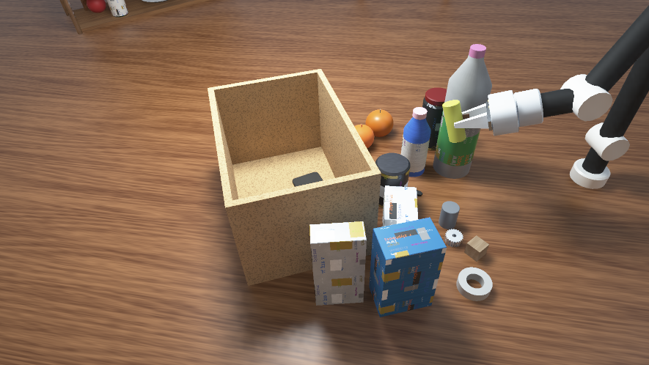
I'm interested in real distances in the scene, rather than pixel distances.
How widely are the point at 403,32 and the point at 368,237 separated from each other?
1.072 m

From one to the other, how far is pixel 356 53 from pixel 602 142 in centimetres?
85.6

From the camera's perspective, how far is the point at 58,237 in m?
0.912

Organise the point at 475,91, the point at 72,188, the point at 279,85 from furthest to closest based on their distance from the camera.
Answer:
the point at 72,188 > the point at 279,85 > the point at 475,91

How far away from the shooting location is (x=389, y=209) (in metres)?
0.828

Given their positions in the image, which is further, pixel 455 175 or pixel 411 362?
pixel 455 175

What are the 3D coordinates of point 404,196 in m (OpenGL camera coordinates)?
(0.163, -0.028, -0.854)

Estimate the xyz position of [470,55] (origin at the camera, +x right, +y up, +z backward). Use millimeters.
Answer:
(289, 252, -826)

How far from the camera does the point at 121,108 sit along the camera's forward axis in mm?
1283

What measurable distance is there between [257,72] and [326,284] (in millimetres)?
912

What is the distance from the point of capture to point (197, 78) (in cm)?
140.3

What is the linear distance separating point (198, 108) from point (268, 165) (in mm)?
369

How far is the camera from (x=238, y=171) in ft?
3.422

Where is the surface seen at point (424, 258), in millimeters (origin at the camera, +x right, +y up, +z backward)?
(155, -118, -649)

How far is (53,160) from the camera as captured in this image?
1109 millimetres

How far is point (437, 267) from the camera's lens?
675 mm

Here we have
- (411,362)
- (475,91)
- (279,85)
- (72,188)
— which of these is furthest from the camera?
(72,188)

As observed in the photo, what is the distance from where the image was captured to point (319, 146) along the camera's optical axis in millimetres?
1102

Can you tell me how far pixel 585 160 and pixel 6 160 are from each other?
4.759 ft

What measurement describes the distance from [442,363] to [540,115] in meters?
0.461

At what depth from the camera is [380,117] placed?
108.5cm

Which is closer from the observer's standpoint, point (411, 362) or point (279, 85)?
point (411, 362)

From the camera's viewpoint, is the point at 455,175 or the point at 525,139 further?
the point at 525,139
